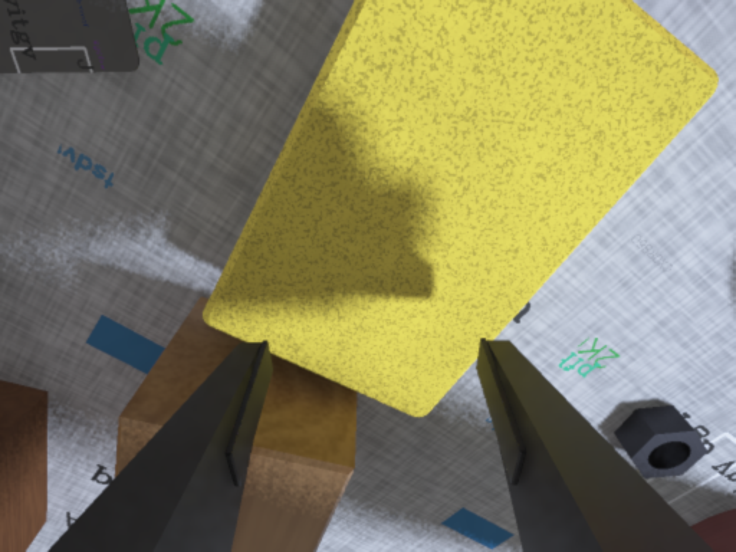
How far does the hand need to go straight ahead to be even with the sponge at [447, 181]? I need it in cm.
2.2 cm
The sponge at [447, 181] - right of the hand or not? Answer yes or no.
Yes
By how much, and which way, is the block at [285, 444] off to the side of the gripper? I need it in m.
Left 0.022 m
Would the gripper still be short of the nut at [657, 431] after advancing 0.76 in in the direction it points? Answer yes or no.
Yes
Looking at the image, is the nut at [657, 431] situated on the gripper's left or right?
Right
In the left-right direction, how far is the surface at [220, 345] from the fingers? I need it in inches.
Left 1.8 in
